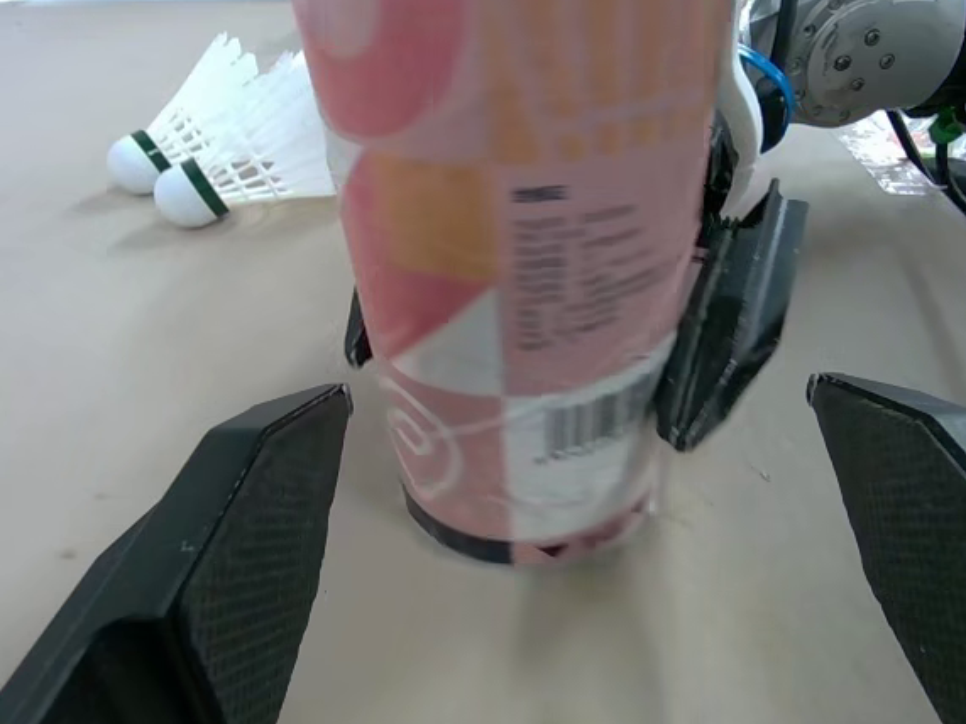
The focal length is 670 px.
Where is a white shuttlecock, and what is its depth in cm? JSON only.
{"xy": [175, 139], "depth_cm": 30.1}
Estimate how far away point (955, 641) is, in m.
0.069
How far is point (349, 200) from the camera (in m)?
0.099
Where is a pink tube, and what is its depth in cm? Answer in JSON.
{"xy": [516, 88], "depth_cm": 7.9}
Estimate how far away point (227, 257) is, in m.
0.255
